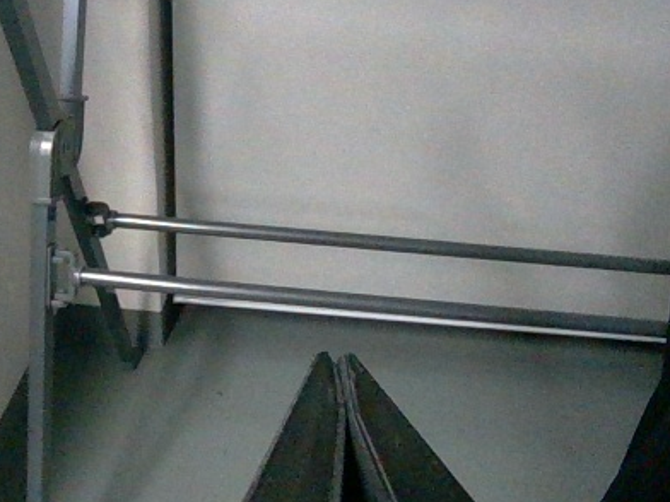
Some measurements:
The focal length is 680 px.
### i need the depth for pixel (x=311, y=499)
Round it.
Around 7 centimetres

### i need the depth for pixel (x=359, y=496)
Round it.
Around 8 centimetres

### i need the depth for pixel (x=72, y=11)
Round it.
Around 93 centimetres

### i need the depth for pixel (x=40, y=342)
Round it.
Around 90 centimetres

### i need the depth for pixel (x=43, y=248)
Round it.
Around 88 centimetres

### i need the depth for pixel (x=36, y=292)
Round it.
Around 88 centimetres

